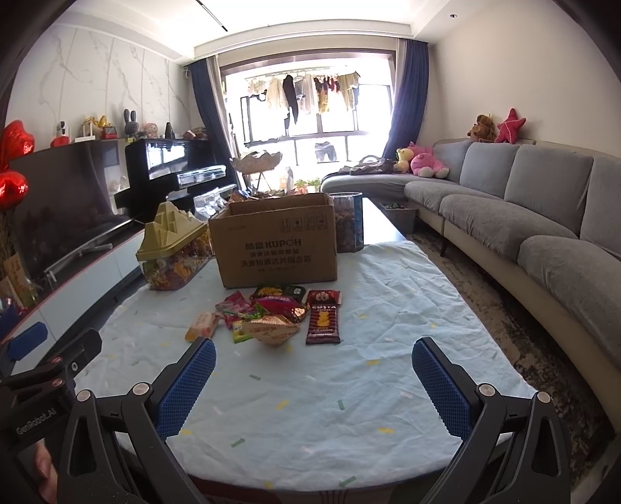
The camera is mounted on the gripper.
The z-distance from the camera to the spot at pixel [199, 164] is 2.41 m.
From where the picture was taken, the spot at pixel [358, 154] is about 4.00 m away.
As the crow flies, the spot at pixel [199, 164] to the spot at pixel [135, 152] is 1.08 m.
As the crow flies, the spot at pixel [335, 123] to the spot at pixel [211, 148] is 2.33 m.
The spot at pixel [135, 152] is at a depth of 1.38 m.
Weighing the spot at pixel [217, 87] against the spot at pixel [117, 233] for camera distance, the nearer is the spot at pixel [117, 233].
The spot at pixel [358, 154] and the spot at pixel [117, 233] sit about 3.95 m from each other.
